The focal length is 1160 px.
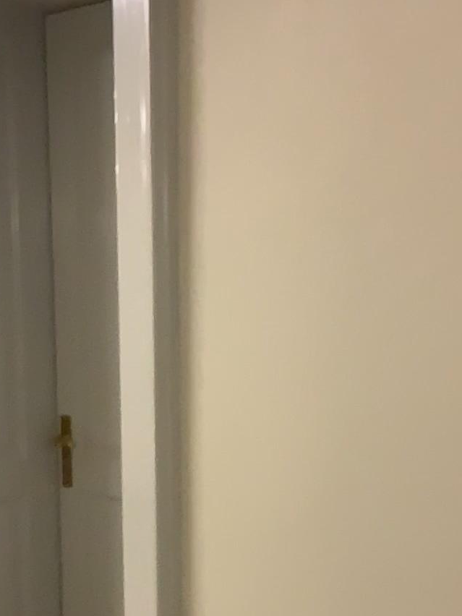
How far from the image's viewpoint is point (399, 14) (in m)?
2.12

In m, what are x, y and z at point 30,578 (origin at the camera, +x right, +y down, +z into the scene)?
(-0.65, 0.87, 3.68)

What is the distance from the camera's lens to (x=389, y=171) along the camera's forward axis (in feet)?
7.02

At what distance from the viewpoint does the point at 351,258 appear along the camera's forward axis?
2198 mm

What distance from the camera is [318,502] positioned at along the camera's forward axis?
2.26 metres

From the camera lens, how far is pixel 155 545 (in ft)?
8.20

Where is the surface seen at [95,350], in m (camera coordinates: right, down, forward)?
(-0.42, 0.13, 3.63)

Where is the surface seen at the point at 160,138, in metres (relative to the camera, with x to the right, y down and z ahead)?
(-0.15, -0.35, 2.46)

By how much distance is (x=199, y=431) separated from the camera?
2.46 metres

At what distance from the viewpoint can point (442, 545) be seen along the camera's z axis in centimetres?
207

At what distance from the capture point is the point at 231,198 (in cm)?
239

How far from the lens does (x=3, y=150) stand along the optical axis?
3.59 metres
